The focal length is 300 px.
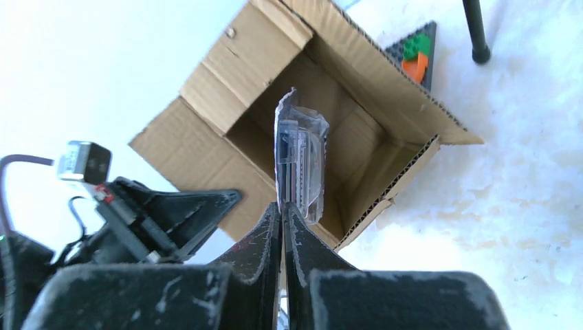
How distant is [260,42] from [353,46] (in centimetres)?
9.4

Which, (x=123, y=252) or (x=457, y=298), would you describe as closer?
(x=457, y=298)

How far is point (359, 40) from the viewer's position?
24.3 centimetres

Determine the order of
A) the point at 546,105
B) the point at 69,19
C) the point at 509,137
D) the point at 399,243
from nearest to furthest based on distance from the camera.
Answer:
the point at 546,105
the point at 509,137
the point at 399,243
the point at 69,19

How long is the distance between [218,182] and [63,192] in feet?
1.555

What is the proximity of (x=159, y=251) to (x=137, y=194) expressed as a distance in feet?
0.198

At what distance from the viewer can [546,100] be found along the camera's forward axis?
0.290 metres

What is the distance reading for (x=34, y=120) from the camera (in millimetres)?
564

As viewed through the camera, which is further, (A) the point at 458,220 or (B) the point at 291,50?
(A) the point at 458,220

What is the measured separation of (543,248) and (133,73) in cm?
72.5

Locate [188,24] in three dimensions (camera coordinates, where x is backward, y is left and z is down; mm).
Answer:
(-670, 235, -324)

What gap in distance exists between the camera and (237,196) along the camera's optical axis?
30.0 cm

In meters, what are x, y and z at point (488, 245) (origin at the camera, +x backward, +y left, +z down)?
(-0.303, -0.203, 0.080)

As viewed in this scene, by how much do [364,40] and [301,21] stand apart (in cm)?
8.2

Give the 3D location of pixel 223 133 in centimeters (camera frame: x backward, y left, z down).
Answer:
(-30.0, 6.9, -3.4)

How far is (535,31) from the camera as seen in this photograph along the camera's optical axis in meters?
0.316

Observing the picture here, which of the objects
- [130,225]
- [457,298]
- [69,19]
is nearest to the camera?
[457,298]

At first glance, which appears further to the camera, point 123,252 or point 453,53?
point 453,53

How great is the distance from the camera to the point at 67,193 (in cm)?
58.9

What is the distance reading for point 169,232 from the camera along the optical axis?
28.2cm

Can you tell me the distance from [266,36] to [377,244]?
1.057ft

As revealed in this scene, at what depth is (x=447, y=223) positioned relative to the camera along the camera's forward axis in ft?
1.148

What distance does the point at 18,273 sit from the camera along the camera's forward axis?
23.5 centimetres
